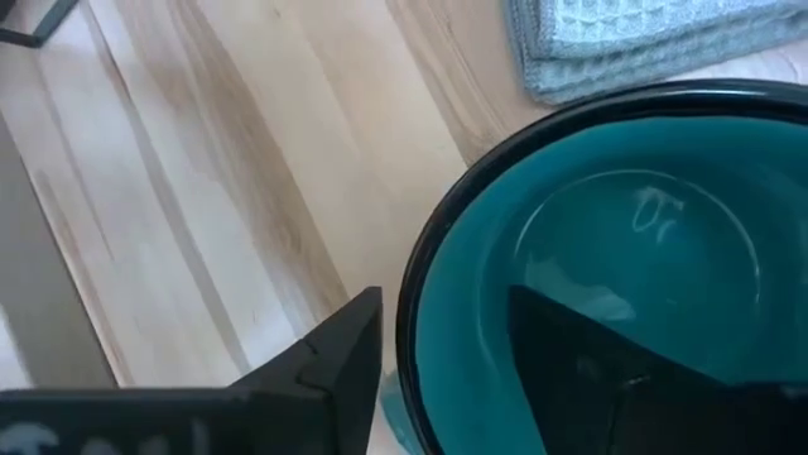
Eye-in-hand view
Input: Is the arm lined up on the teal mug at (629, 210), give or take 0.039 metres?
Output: No.
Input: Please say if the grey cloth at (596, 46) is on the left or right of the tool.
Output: Right.
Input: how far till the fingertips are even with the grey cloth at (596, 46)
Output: About 5.1 centimetres.
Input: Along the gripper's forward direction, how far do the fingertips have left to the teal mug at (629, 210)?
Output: About 3.1 centimetres.
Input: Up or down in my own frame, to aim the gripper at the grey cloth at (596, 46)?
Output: Up.
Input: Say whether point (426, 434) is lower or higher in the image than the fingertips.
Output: Lower.
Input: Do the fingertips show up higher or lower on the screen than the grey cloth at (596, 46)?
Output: Lower.
